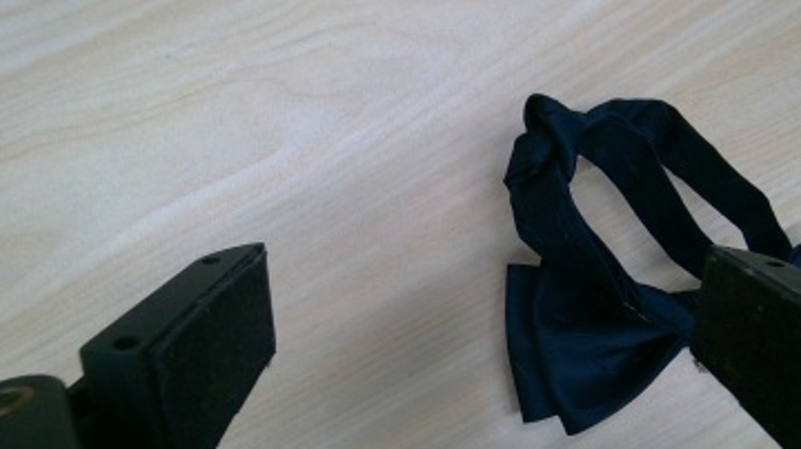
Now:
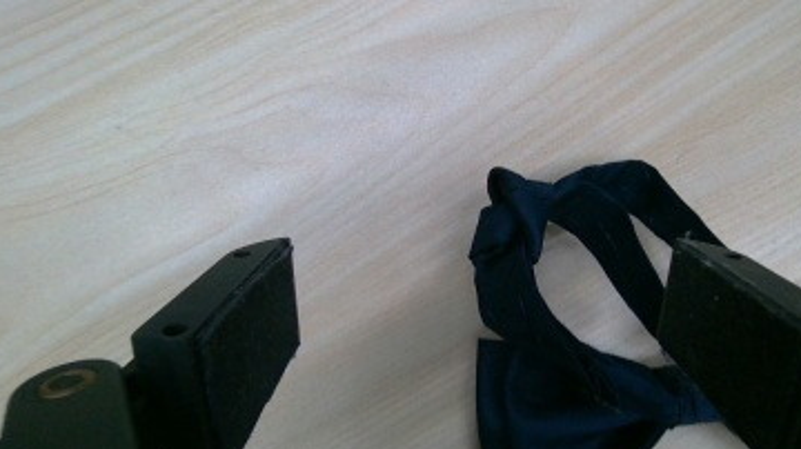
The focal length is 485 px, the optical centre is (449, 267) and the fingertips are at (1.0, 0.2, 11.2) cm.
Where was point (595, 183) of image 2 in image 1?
[623, 115]
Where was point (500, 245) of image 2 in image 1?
[536, 166]
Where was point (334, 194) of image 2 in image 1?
[374, 127]
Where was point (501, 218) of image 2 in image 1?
[538, 140]
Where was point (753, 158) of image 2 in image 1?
[762, 108]
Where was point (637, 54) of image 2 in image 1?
[657, 8]
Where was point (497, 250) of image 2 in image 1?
[533, 171]
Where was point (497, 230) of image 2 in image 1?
[534, 151]
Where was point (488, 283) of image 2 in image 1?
[524, 204]
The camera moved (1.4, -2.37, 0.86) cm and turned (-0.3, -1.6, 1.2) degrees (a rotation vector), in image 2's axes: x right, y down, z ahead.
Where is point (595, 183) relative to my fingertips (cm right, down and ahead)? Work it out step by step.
In image 1: (623, 115)
Lens distortion: small
With the camera's turn undone = (623, 115) rotated by (0.3, 1.6, -1.2) degrees = (635, 107)
Disparity in y = 107 - 183 = -76 px
Pixels from centre = 107 - 267 = -160 px
Depth = (focal length × move down - pixels from centre × move ahead) / disparity = (485 × (-2.37) - (-160) × 0.86) / (-76) = (-1149.45 - (-137.6)) / (-76) = -1011.85 / (-76) = 13.3 cm
Right of the camera = (x - centre x) × depth / focal length = (595 - 449) × 13.3 / 485 = 4.0 cm
Down from the camera = (y - centre y) × depth / focal length = (183 - 267) × 13.3 / 485 = -2.3 cm
From the fingertips = (right, down, depth) - fingertips = (4.0, -2.3, 13.3) - (1.0, 0.2, 11.2) = (3.0, -2.5, 2.1) cm
Would the fingertips close on that exact spot? no
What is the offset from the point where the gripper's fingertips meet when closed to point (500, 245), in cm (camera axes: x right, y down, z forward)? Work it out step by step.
In image 1: (536, 166)
Lens distortion: small
With the camera's turn undone = (536, 166) rotated by (0.3, 1.6, -1.2) degrees = (548, 161)
Disparity in y = 161 - 245 = -84 px
Pixels from centre = 161 - 267 = -106 px
Depth = (focal length × move down - pixels from centre × move ahead) / disparity = (485 × (-2.37) - (-106) × 0.86) / (-84) = (-1149.45 - (-91.16)) / (-84) = -1058.29 / (-84) = 12.6 cm
Right of the camera = (x - centre x) × depth / focal length = (500 - 449) × 12.6 / 485 = 1.3 cm
Down from the camera = (y - centre y) × depth / focal length = (245 - 267) × 12.6 / 485 = -0.6 cm
From the fingertips = (right, down, depth) - fingertips = (1.3, -0.6, 12.6) - (1.0, 0.2, 11.2) = (0.3, -0.8, 1.4) cm
Would the fingertips close on that exact spot? no
